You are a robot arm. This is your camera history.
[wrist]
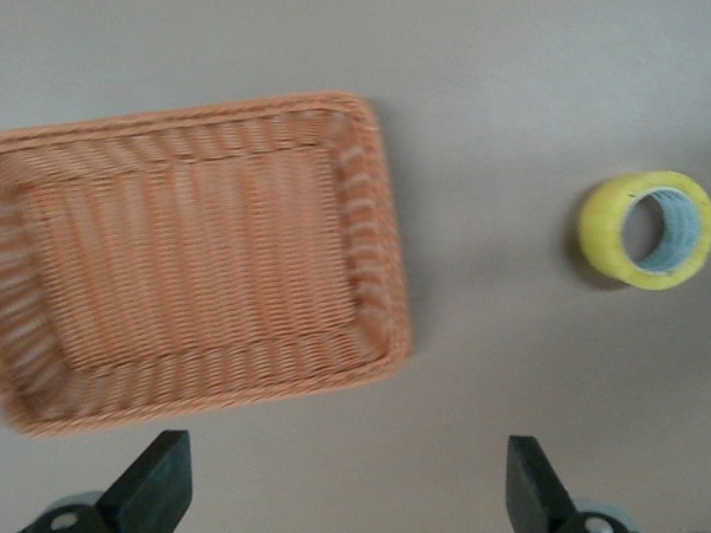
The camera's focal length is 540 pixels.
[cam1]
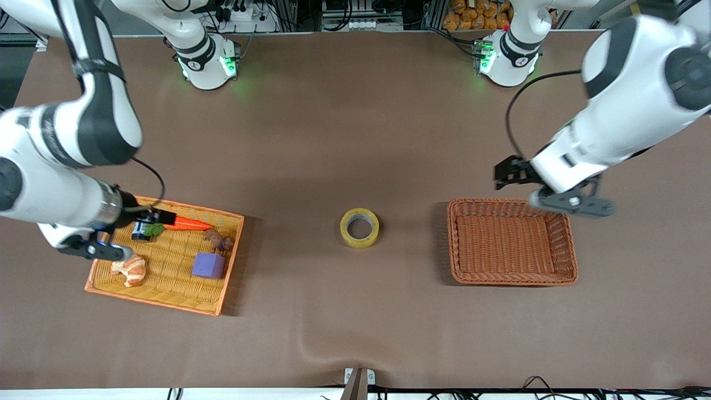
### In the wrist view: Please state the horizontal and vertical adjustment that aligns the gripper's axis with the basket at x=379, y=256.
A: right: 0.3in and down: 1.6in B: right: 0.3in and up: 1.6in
B: right: 0.3in and up: 1.6in

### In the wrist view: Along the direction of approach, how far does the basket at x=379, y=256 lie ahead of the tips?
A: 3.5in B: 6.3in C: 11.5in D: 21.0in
C: 11.5in

